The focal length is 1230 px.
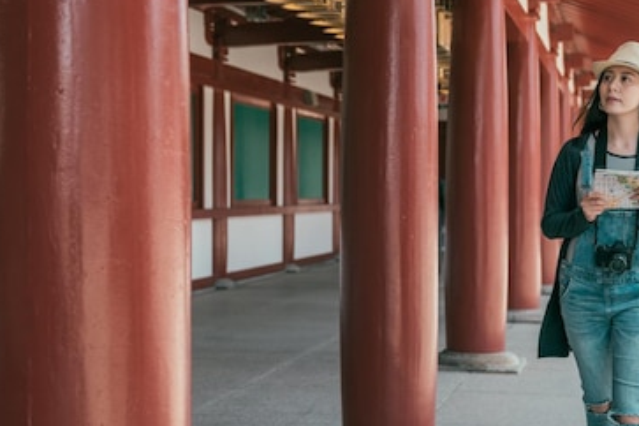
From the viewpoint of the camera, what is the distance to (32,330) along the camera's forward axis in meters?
2.54

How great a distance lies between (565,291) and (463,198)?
14.2 ft

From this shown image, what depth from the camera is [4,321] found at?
2557 mm

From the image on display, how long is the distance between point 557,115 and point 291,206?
4549 mm

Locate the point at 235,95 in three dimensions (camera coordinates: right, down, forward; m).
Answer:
(-1.09, -1.51, 15.98)

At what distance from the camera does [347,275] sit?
549 centimetres

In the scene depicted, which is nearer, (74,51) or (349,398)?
(74,51)

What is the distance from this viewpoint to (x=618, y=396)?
4.12 metres

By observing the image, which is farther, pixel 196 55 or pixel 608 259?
pixel 196 55

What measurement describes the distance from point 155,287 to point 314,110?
55.7 ft

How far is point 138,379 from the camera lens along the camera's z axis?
261 centimetres

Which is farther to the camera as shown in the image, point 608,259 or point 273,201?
point 273,201

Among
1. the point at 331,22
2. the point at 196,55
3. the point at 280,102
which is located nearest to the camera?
the point at 331,22

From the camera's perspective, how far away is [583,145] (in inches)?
168

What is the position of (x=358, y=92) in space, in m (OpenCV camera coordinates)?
(0.17, -0.53, 5.47)

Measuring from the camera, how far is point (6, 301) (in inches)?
100

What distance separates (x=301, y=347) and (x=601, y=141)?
19.1 ft

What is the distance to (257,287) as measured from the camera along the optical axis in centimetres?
1561

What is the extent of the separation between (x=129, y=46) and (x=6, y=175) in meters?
0.37

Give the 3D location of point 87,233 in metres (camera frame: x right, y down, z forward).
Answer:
(-0.48, 0.04, 2.54)

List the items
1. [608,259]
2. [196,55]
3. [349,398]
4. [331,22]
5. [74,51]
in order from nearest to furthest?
1. [74,51]
2. [608,259]
3. [349,398]
4. [331,22]
5. [196,55]

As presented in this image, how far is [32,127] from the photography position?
2530mm

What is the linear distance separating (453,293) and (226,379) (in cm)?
167
